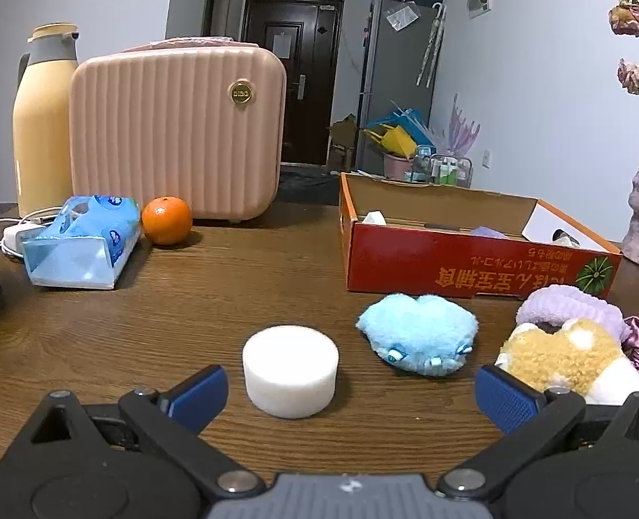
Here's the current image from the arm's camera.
depth of point (294, 78)
[1] 372 inches
[2] 171 inches
[3] 78 inches
[4] 36 inches
[2] 171 inches
I'd like the distance from the camera to point (607, 233).
[1] 79 inches
[2] 35 inches
[3] 24 inches
[4] 53 inches
[2] 35 inches
What depth does the camera see point (407, 160) at?
[1] 97 inches
[2] 45 inches
[1] 97 inches
Distance from camera: which is greater, point (179, 357) or point (119, 389)?
[1] point (179, 357)
[2] point (119, 389)
[1] point (179, 357)
I'd like to know the distance between point (46, 332) and point (407, 160).
[1] 45 inches
[2] 97 inches
[2] 97 inches
What's the depth of point (151, 5) in this frame?
[1] 81 inches
[2] 167 inches
[3] 39 inches
[1] 81 inches
How far are point (119, 389) and point (179, 357) from each other?
[1] 8 inches
[2] 5 inches
[3] 2 inches
[4] 3 inches
[3] 2 inches
Say the depth of point (46, 332).
[1] 3 inches
[2] 10 inches
[3] 5 inches
[4] 2 inches
[2] 10 inches
